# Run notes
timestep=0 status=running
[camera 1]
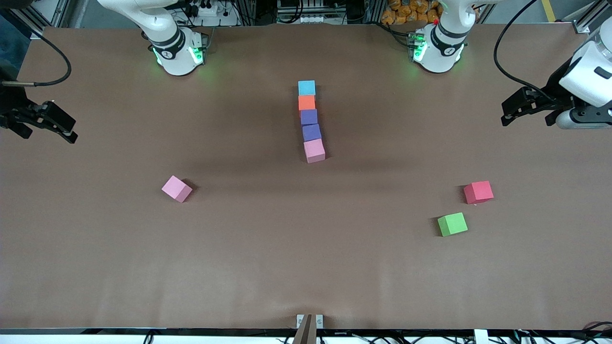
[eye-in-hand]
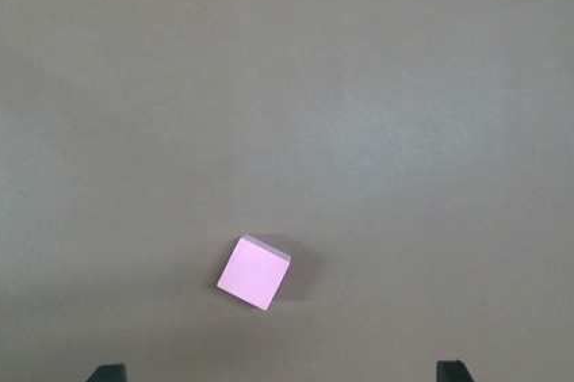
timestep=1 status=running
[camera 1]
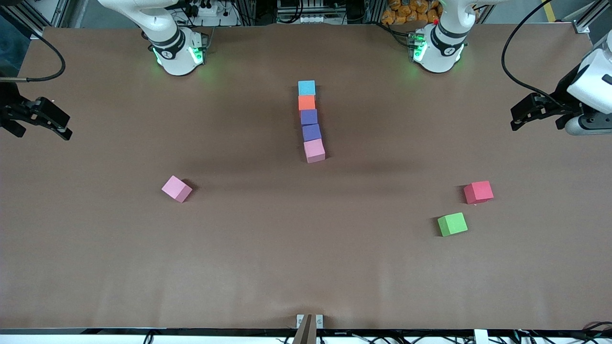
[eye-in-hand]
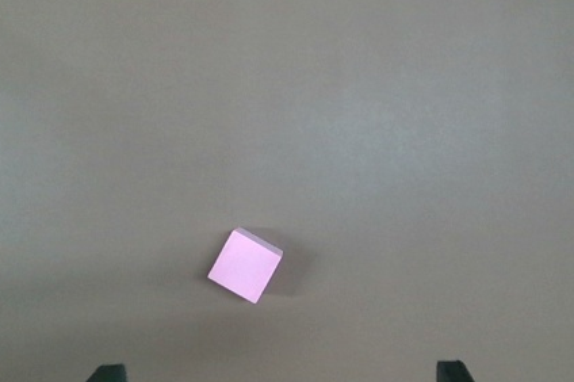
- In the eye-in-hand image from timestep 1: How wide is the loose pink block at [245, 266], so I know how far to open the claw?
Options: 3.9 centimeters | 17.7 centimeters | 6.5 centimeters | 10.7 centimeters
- 6.5 centimeters
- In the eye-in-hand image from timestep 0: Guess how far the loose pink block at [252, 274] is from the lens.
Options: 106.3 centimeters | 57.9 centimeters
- 57.9 centimeters
